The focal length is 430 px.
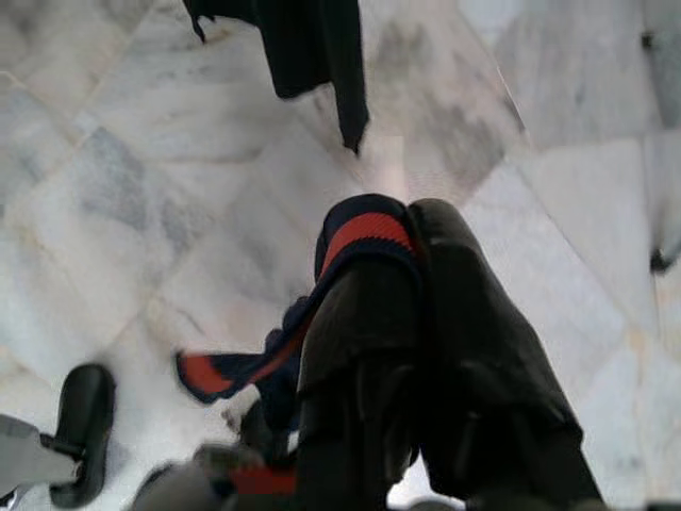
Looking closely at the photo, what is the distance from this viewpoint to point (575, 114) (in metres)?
0.736

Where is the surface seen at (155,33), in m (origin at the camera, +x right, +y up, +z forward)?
(-0.322, 0.377, 0.739)

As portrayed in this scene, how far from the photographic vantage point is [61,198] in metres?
0.687

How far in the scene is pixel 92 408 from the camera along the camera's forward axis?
23.49 inches

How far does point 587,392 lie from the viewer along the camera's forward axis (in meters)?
0.665

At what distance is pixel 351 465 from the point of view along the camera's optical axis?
0.069 meters

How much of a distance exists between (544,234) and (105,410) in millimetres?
719

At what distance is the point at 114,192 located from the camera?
690 mm

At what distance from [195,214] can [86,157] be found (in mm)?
208

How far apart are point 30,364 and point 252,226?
0.391 metres

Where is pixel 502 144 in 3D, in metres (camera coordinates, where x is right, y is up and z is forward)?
(0.269, 0.180, 0.722)

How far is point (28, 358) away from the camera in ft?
2.118

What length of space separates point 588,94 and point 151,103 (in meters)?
0.748

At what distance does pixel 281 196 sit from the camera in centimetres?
69.3

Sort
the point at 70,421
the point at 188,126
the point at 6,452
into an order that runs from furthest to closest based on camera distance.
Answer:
the point at 188,126 > the point at 70,421 > the point at 6,452

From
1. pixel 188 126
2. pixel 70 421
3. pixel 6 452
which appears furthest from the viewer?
pixel 188 126

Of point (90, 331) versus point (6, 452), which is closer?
point (6, 452)

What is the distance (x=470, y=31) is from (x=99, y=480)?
919 millimetres

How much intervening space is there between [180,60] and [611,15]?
772mm

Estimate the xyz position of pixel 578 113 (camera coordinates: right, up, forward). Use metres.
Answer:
(0.405, 0.238, 0.737)

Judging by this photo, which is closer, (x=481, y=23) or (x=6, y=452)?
(x=6, y=452)

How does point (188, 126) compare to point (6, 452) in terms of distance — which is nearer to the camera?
point (6, 452)

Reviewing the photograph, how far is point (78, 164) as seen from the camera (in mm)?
697
